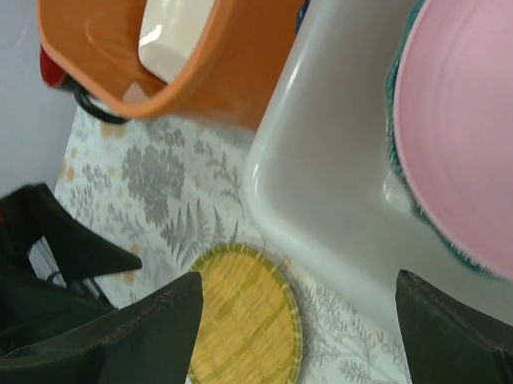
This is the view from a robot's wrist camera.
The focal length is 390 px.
> Does reaching the woven plate located at (248, 350) mean moving the hand left or right?
left
> hmm, the white plate located at (177, 10)... left of my hand or right?
left
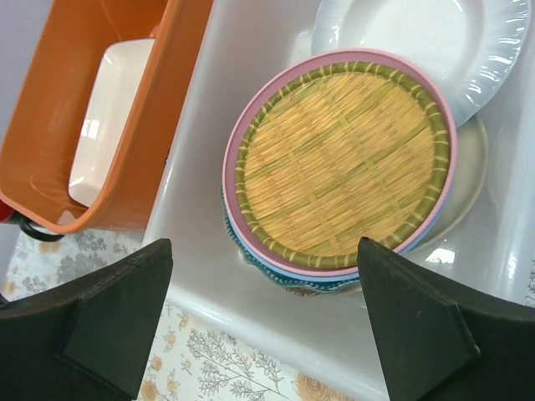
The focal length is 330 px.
> Does reaching the woven plate located at (343, 160) mean moving the hand left or right?
right
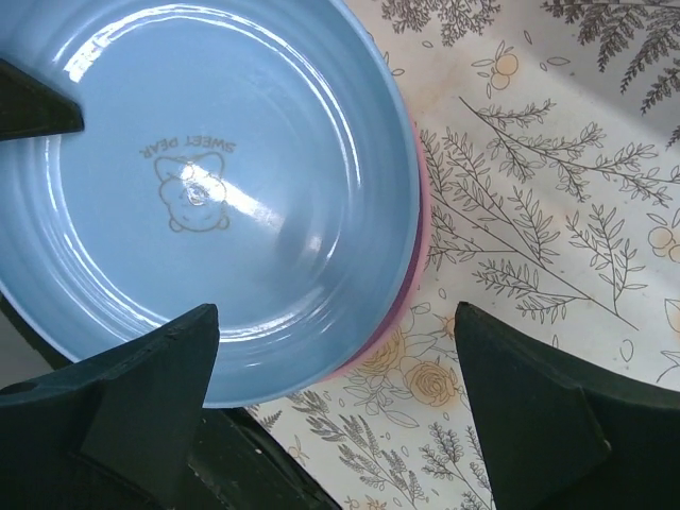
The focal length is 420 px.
> Does reaching the light blue plate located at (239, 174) mean moving the hand left or right?
left
